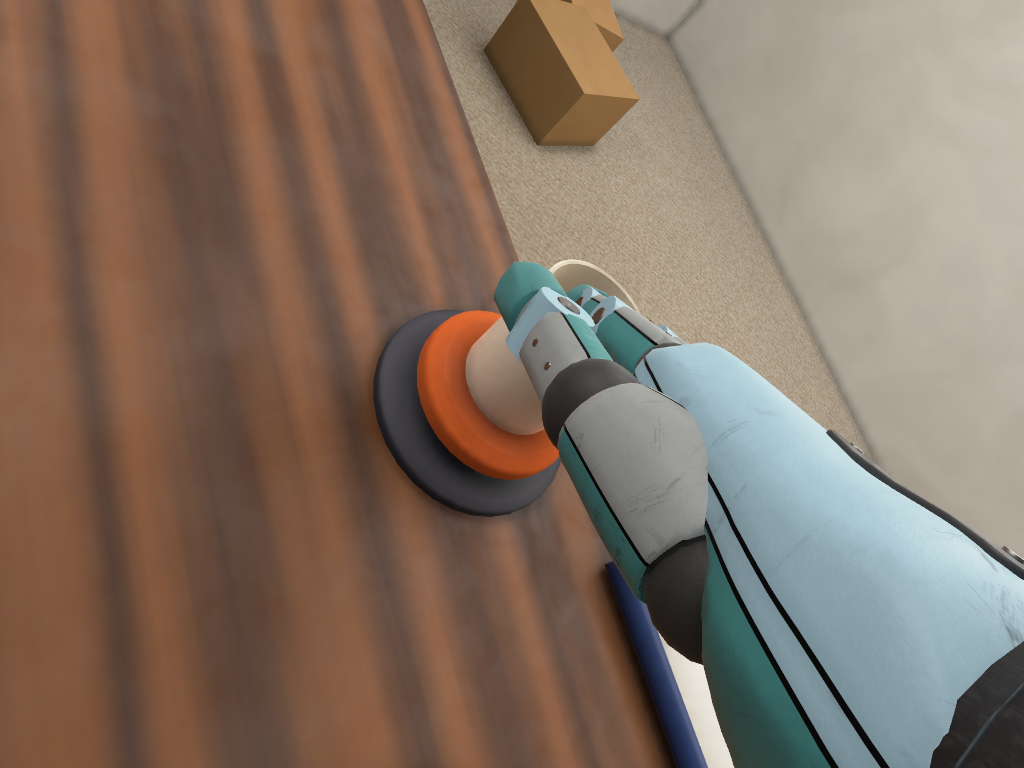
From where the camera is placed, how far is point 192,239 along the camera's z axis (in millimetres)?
293

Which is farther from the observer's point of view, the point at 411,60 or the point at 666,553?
the point at 411,60

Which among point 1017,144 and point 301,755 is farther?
point 1017,144

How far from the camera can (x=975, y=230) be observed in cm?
210.9

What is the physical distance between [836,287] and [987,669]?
2.73 m

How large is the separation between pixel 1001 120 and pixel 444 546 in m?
2.57

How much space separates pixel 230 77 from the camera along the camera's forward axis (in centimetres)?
34.6

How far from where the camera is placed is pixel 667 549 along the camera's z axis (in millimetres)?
96

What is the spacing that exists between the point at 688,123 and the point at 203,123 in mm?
2726

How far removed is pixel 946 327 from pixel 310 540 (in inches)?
99.92

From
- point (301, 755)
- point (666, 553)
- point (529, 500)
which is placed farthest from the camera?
point (529, 500)

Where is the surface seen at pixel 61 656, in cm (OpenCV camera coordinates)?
(-15.0, 9.1, 20.5)

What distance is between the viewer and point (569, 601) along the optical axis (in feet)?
1.11

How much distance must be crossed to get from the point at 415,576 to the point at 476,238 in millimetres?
226

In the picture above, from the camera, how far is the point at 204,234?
11.71 inches

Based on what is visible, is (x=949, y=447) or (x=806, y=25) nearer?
(x=949, y=447)

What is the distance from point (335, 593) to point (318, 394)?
0.09 meters

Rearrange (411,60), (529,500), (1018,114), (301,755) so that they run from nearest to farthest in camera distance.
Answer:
(301,755)
(529,500)
(411,60)
(1018,114)

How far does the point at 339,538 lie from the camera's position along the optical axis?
0.28 m

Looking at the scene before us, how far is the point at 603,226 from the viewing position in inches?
76.01

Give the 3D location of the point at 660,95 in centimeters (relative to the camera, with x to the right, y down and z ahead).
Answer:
(63.2, -122.9, 262.6)

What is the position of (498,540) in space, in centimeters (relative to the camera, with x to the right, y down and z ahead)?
(-0.7, 8.3, 32.6)

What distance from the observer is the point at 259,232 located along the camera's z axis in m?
0.32
